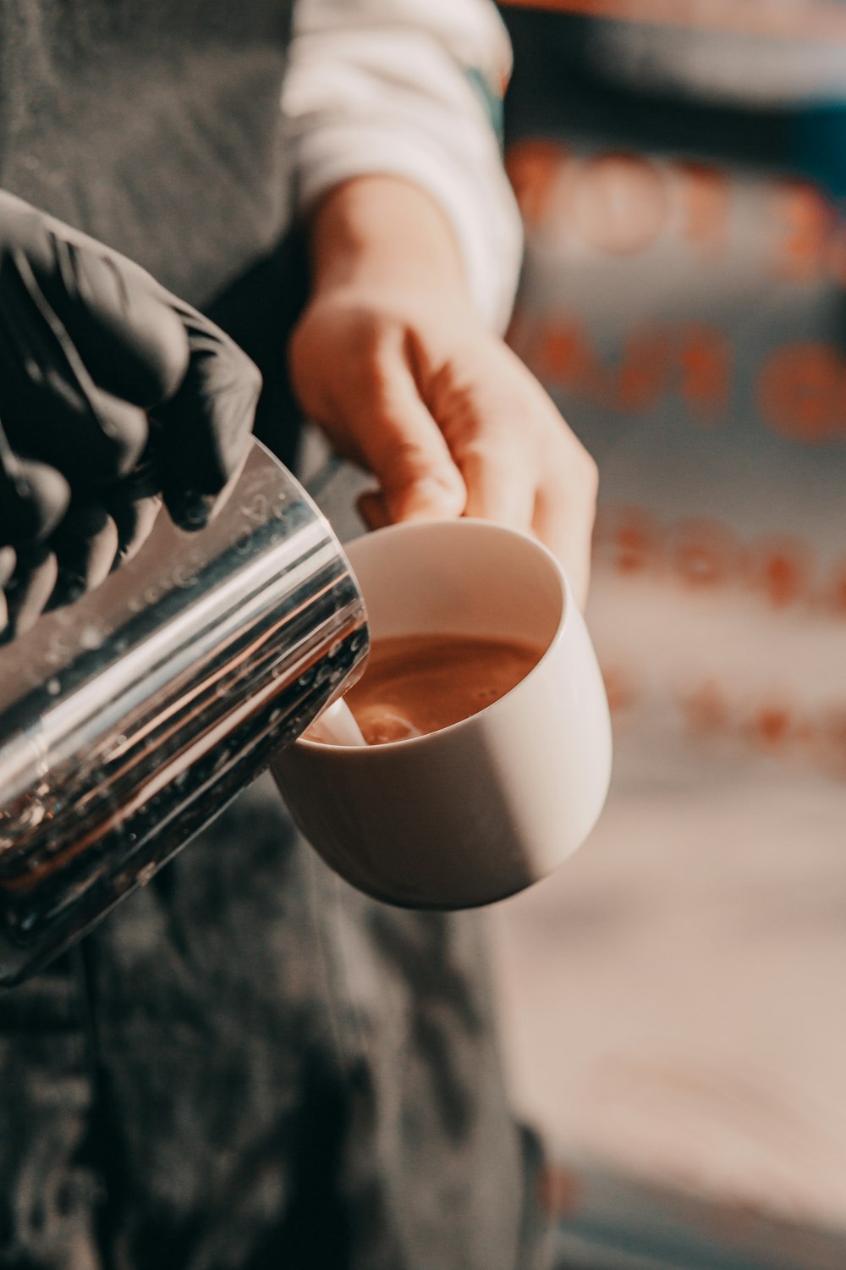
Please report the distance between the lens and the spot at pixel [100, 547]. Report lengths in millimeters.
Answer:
About 383 millimeters.
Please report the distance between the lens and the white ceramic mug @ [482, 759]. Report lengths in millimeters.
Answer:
About 465 millimeters.
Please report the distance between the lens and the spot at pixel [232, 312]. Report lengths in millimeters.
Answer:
About 642 millimeters.
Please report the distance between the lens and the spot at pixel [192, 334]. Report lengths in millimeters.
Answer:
About 396 millimeters.
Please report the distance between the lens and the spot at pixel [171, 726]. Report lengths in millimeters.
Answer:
About 390 millimeters.
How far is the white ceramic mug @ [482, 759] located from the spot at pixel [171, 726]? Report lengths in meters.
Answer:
It comes to 0.11 meters.
